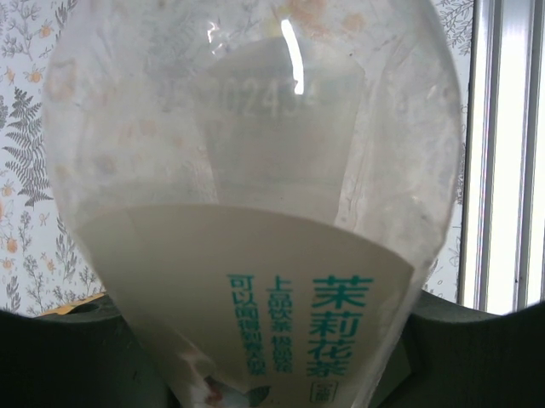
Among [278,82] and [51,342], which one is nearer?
[51,342]

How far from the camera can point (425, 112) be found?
0.296 metres

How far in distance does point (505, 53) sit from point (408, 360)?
12.53 inches

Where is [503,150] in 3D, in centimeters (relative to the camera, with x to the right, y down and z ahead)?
(20.2, -4.7, 28.5)

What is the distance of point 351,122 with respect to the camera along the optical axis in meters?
0.297

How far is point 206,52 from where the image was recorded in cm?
29.3

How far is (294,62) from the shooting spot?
298 millimetres

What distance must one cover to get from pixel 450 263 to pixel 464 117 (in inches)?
5.15

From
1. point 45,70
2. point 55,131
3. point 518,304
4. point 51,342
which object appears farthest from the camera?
point 45,70

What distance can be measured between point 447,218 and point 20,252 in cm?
51.5

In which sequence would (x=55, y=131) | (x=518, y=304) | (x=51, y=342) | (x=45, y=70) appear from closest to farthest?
1. (x=51, y=342)
2. (x=518, y=304)
3. (x=55, y=131)
4. (x=45, y=70)

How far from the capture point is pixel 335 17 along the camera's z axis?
0.302 m

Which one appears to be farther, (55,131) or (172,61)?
(55,131)

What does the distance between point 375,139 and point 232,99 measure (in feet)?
0.434

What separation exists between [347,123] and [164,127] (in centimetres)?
16.0

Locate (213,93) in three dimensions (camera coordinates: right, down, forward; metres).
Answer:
(-0.049, -0.098, 0.291)

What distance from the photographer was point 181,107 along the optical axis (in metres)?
0.289

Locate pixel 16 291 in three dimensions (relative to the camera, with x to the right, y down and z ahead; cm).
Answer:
(-33.9, 11.7, 44.2)

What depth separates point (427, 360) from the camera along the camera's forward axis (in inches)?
2.53

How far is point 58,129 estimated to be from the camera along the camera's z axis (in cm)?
38.9

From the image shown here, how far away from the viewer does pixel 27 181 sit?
43.4cm

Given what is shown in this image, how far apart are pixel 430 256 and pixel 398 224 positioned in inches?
1.62

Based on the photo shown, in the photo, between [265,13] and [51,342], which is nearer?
[51,342]
